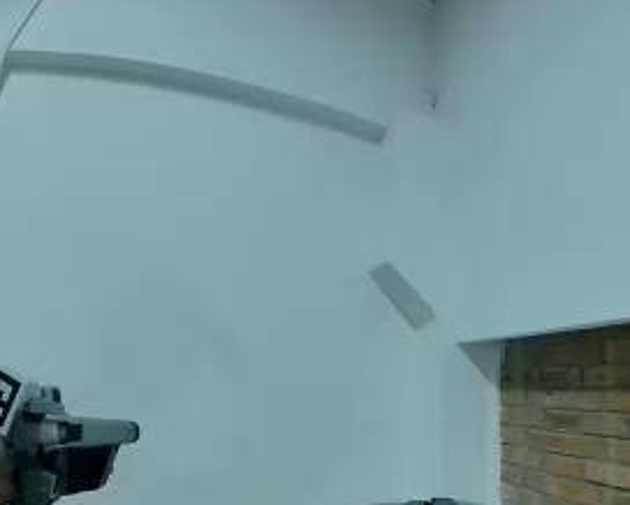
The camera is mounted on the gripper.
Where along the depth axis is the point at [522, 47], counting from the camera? 873 mm
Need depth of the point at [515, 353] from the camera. 855 mm
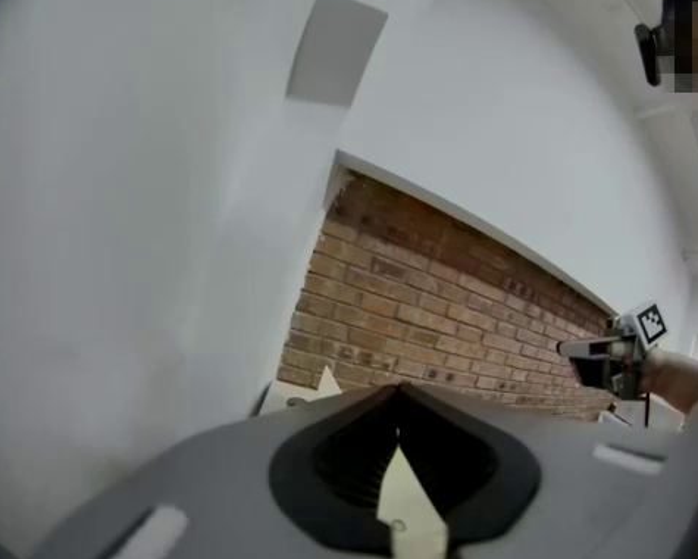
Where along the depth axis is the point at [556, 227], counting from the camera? 549 mm
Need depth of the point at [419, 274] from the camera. 681 mm
